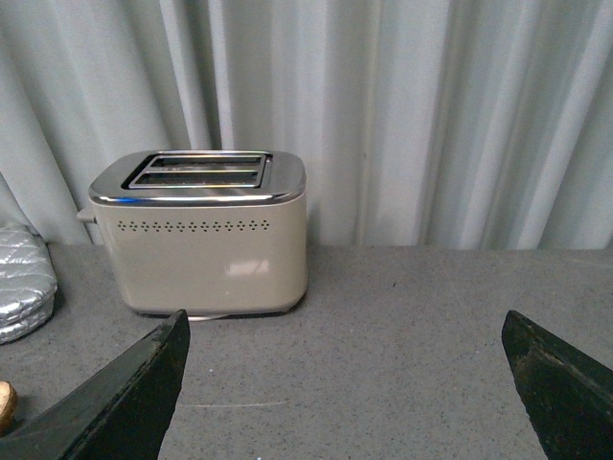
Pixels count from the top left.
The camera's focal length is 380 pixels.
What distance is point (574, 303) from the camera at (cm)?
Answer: It's about 53.1 cm away.
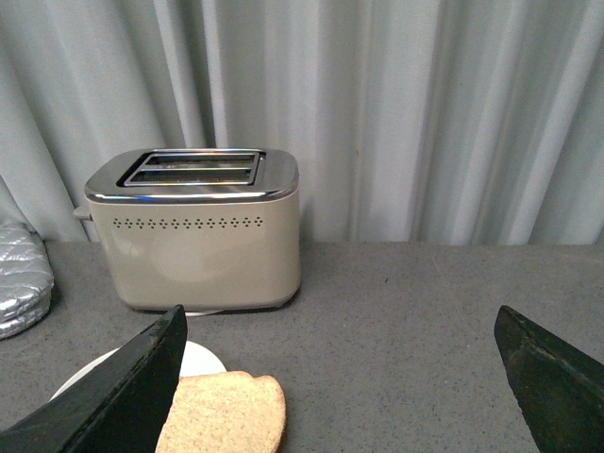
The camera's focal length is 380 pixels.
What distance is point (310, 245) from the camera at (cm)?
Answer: It's about 65.4 cm away.
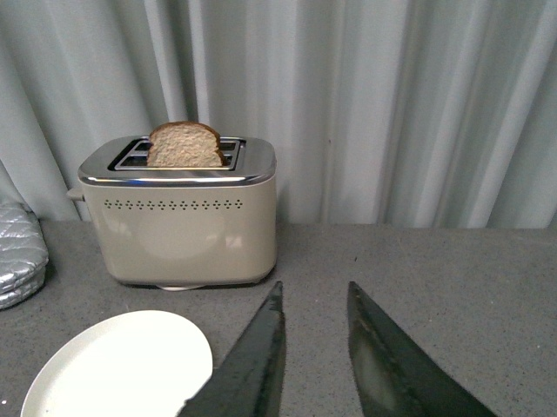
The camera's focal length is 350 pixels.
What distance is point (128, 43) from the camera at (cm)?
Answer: It's about 53.3 cm away.
